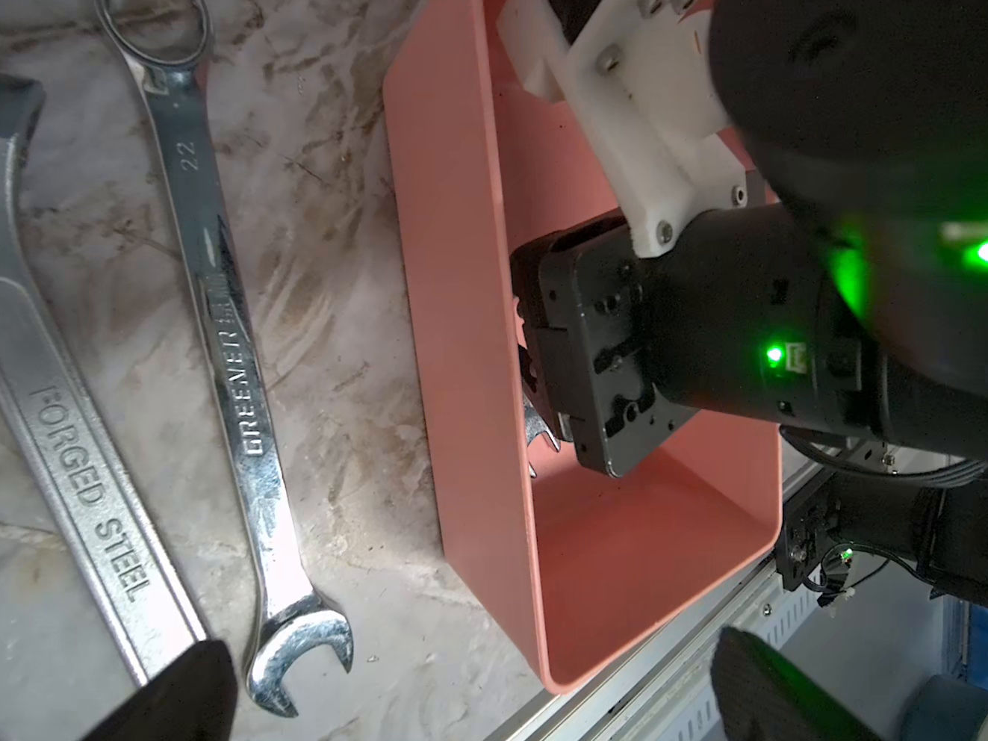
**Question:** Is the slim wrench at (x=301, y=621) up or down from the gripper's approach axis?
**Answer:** To aim directly at the slim wrench at (x=301, y=621), the end effector must shift, in its own frame, down.

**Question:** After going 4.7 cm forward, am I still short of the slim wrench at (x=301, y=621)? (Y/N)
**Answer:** Y.

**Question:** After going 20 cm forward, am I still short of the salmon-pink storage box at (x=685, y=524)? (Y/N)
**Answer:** N.

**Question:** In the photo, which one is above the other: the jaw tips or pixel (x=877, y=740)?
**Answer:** The jaw tips appear above pixel (x=877, y=740) in the photo.

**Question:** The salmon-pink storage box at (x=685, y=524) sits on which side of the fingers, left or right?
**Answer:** It's right for the salmon-pink storage box at (x=685, y=524).

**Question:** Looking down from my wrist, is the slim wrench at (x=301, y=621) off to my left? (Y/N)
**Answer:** Y.

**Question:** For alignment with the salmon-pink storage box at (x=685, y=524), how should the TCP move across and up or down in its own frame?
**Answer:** It's 10.9 cm to the right and 9.5 cm down in the gripper's frame.

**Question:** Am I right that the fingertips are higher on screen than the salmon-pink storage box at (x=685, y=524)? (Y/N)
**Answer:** N.

